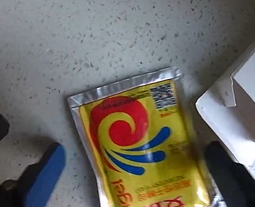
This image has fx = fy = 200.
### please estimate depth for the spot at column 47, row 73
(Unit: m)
approx. 0.101 meters

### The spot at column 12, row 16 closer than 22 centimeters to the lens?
yes

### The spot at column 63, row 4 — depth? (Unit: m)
approx. 0.108 meters

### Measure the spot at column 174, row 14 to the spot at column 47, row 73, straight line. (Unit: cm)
approx. 8.1 centimeters

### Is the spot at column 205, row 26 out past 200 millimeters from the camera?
no

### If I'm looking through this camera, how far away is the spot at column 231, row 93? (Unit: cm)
approx. 8.5 centimeters

